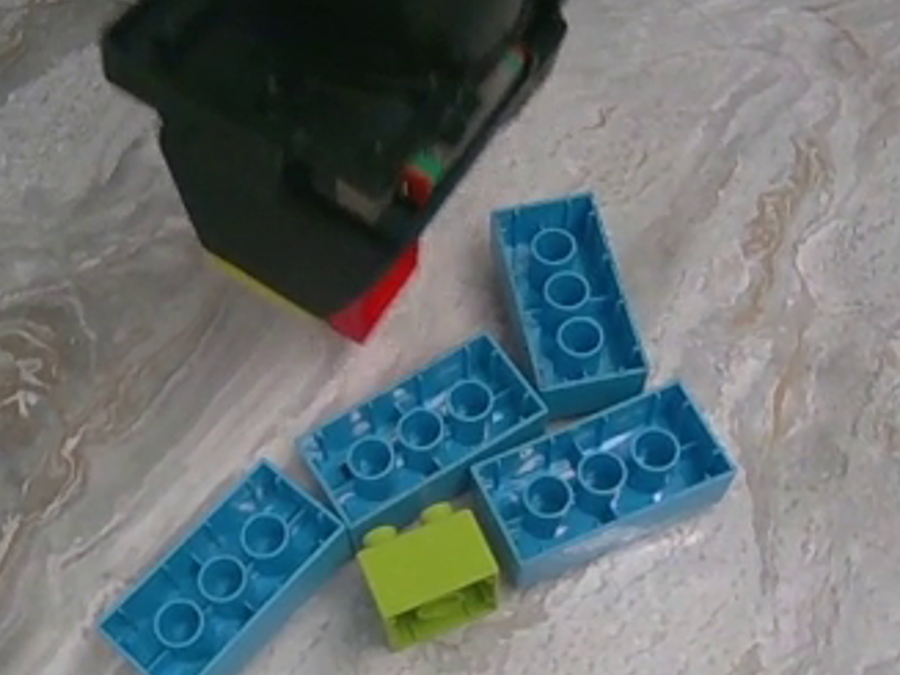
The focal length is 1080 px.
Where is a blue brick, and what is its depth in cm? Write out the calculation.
Location: (271, 546)
Edge pixels: (142, 674), (315, 500)
Apparent size = √((315 - 142)² + (674 - 500)²) = 245 px
Actual size ≈ 6.4 cm
Depth = focal length · actual size / apparent size = 1080 · 6.4 / 245 = 28.2 cm
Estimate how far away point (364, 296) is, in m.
0.248
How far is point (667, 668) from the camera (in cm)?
28.8
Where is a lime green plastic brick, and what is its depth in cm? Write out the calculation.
Location: (436, 574)
Edge pixels: (372, 596), (487, 550)
Apparent size = √((487 - 372)² + (596 - 550)²) = 124 px
Actual size ≈ 3.1 cm
Depth = focal length · actual size / apparent size = 1080 · 3.1 / 124 = 27.0 cm
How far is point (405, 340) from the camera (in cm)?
33.6
